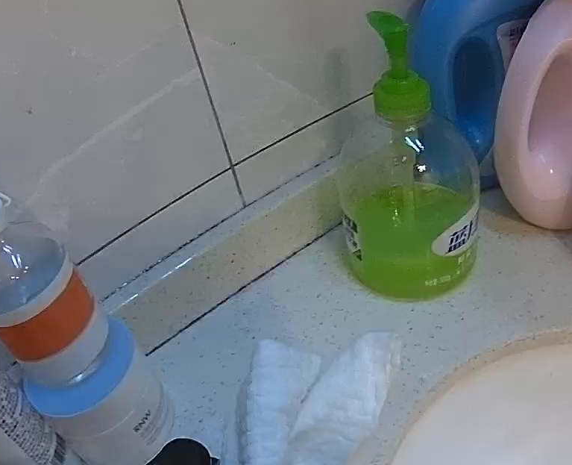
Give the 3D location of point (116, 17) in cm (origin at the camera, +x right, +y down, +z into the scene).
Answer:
(-8.4, -11.3, 26.2)

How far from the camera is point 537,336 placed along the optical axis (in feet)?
0.986

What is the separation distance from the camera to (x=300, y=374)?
0.415 ft

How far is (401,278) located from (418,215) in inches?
1.75

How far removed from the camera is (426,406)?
0.284 meters

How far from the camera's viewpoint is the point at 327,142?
38.5 cm

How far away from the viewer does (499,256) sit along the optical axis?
35.1 cm

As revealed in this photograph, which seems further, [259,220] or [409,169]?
[259,220]

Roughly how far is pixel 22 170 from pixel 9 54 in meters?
0.061

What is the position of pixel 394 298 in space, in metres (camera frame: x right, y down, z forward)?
(0.067, 0.040, 0.340)

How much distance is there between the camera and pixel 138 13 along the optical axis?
0.880 ft

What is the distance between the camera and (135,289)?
0.326 metres

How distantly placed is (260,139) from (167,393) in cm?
16.6

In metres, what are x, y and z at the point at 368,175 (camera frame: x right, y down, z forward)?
(0.044, -0.032, 0.306)

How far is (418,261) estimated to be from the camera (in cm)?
31.3

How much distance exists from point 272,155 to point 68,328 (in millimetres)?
178

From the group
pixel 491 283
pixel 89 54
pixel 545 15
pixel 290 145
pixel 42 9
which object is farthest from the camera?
pixel 290 145

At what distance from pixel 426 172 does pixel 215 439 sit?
18.4 centimetres

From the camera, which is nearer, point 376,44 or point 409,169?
point 409,169

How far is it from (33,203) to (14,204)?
0.011 meters

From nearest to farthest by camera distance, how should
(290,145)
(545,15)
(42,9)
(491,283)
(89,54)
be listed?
(42,9) < (89,54) < (545,15) < (491,283) < (290,145)

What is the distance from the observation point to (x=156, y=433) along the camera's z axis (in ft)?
0.929

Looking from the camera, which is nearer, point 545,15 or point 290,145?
point 545,15
